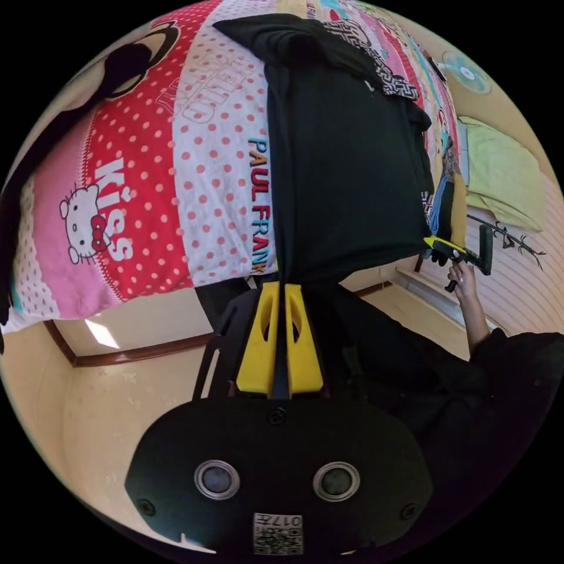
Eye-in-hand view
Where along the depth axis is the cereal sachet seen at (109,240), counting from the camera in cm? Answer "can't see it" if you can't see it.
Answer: can't see it
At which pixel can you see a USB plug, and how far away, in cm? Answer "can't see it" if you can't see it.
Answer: can't see it
